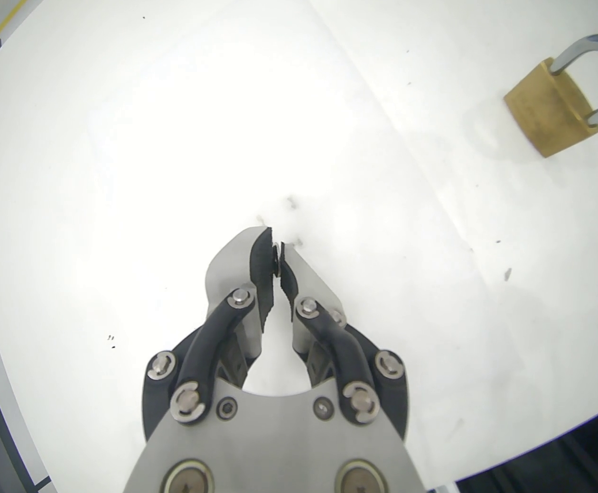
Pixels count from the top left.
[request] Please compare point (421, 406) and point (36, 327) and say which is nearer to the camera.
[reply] point (421, 406)
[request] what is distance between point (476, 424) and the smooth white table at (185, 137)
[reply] roughly 27.2 cm
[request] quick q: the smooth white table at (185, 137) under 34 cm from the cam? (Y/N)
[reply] Y
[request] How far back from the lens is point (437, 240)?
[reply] roughly 13.9 cm
